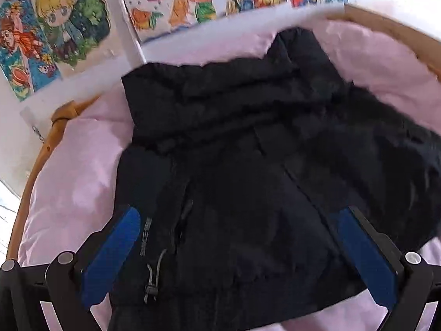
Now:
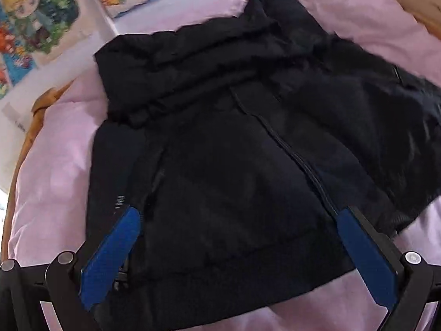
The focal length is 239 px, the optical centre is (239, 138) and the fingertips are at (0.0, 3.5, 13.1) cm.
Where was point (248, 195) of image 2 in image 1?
[268, 228]
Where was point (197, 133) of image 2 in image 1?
[223, 170]
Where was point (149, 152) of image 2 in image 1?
[176, 180]
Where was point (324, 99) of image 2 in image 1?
[339, 148]
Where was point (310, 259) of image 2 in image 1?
[321, 285]
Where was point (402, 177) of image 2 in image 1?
[402, 221]
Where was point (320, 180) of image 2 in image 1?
[331, 220]
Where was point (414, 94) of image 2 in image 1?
[418, 146]
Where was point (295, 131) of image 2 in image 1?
[311, 175]
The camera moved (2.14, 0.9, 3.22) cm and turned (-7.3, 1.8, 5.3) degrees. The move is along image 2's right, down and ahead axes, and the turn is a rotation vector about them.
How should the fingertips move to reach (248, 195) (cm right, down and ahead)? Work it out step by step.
Match in image 1: (268, 228)
Lens distortion: too large to triangulate
Depth: about 17.4 cm
Right of the camera: about 0.6 cm
Down from the camera: about 4.3 cm
Offset = (right, down, depth) - fingertips = (0.6, 4.3, 17.4) - (0.0, 3.5, 13.1) = (0.6, 0.8, 4.3) cm
Between the fingers? no
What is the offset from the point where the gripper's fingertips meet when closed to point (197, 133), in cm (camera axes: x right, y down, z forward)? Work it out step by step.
Match in image 1: (223, 170)
Lens distortion: small
Without the rotation = (223, 170) rotated by (7.3, -1.8, -5.3) degrees = (217, 141)
Shift in x = 217 - 197 = 20 px
Pixels from centre = 217 - 239 = -22 px
Depth = (focal length * move right - pixels from centre * move ahead) / shift = (239 * 2.14 - (-22) * 3.22) / 20 = (511.46 - (-70.84)) / 20 = 582.3 / 20 = 29.1 cm
Right of the camera = (x - centre x) * depth / focal length = (197 - 239) * 29.1 / 239 = -5.1 cm
Down from the camera = (y - centre y) * depth / focal length = (133 - 138) * 29.1 / 239 = -0.6 cm
Offset = (right, down, depth) - fingertips = (-5.1, -0.6, 29.1) - (0.0, 3.5, 13.1) = (-5.1, -4.1, 16.0) cm
Between the fingers? no
